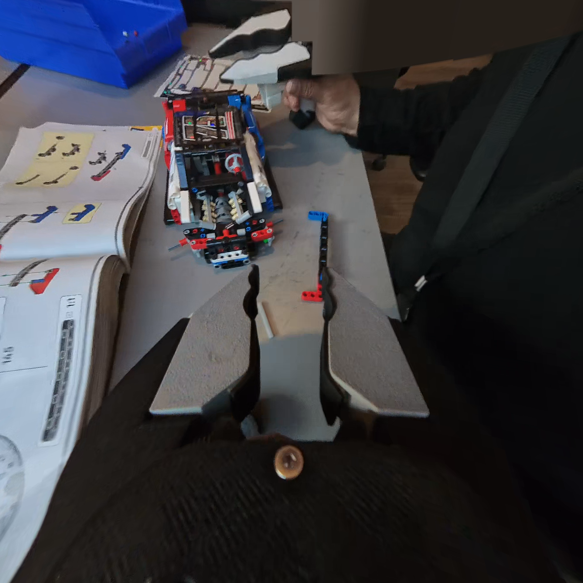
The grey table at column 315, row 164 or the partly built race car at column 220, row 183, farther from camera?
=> The grey table.
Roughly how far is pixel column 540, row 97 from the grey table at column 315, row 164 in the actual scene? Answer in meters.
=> 0.241 meters.
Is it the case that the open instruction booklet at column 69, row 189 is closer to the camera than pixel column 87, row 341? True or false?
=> False.
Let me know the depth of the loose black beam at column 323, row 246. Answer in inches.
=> 10.7 inches.
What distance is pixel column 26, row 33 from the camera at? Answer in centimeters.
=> 39.2 centimeters.
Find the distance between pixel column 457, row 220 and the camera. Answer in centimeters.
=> 20.1 centimeters.
